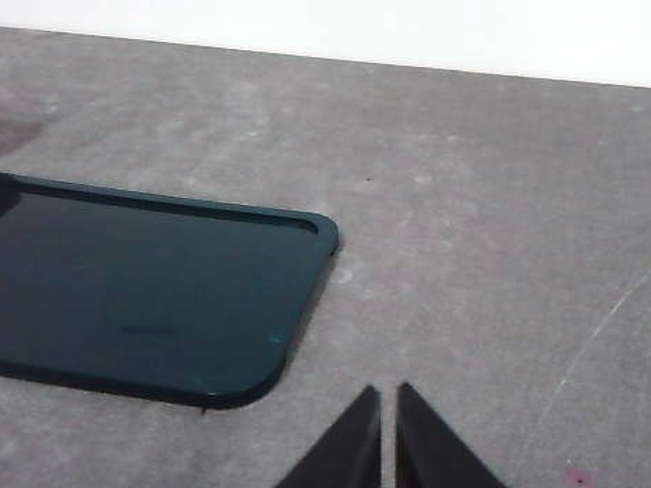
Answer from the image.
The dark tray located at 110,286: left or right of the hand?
left
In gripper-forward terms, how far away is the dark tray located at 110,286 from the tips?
20.4 cm
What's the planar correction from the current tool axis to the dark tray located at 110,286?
left: 14.6 cm and down: 6.5 cm
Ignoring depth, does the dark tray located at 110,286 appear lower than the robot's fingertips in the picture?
no
